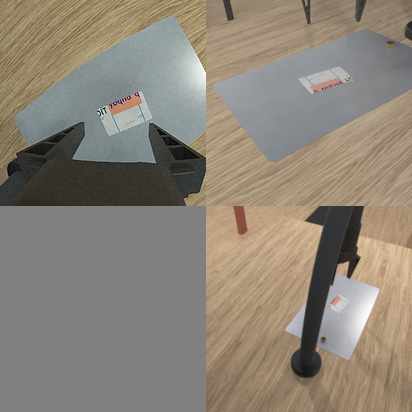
### Estimate the distance that separates the point at <195, 149> and the point at <134, 133>.
a: 3 inches b: 5 inches
b

### Work out how far the point at <134, 133> is from the camera's viewpoint.
a: 3 inches b: 11 inches c: 6 inches
b

### What is the direct line distance between the card at pixel <124, 114> and the point at <201, 91>?
a: 18 inches b: 6 inches c: 3 inches d: 10 inches
b

### Tell me how far into the scene the card at pixel <124, 114> sits, measured from the camera.
a: 11 inches b: 16 inches
a

### Guess how far the point at <89, 139> is from the lens.
a: 11 inches b: 25 inches c: 5 inches d: 54 inches
a

